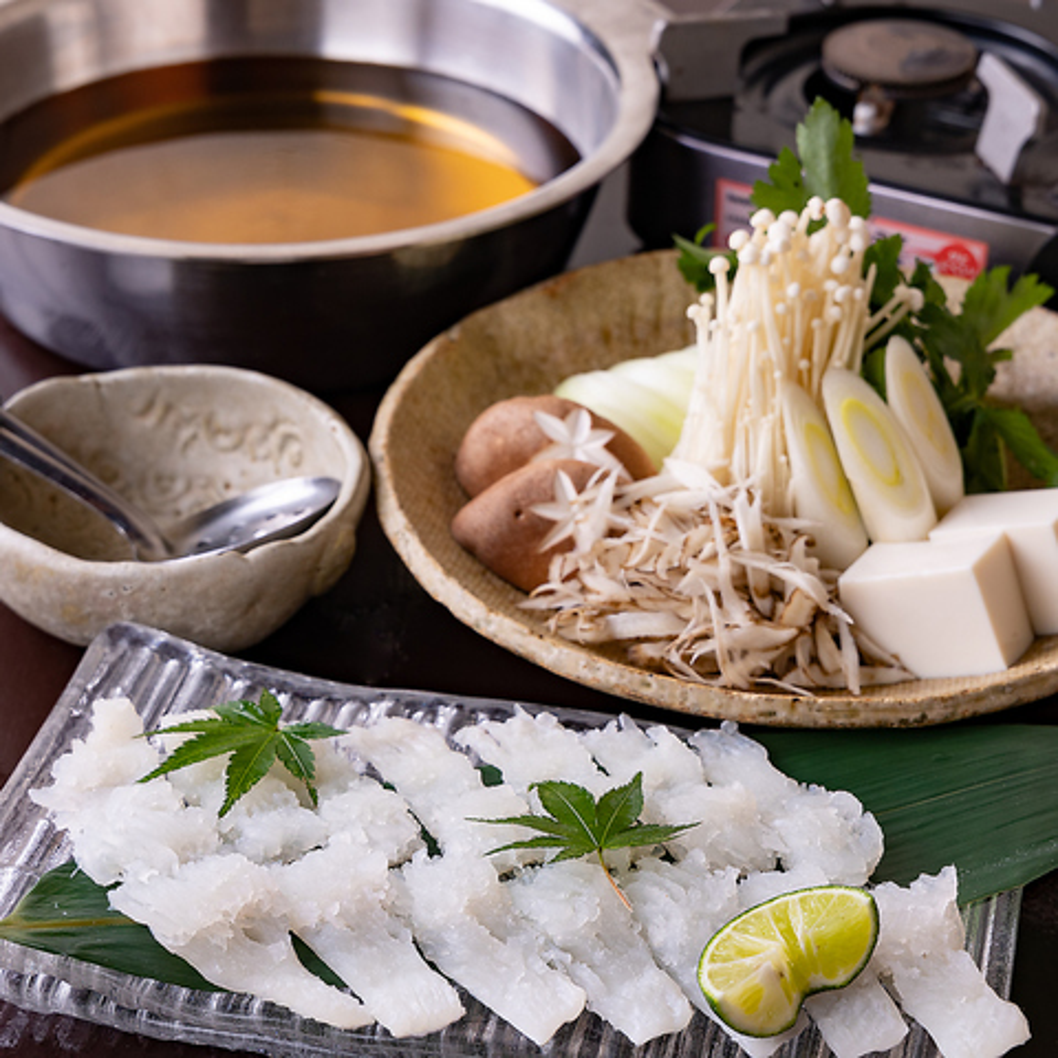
required jaw opening for the white fish slice near (234,935) (cm)	2.8
the tofu cube near (940,605) aperture needed (cm)	4.0
length (the tofu cube near (940,605)) (cm)	5.7
the maple leaf garnish near (589,823) major axis length (cm)	5.5
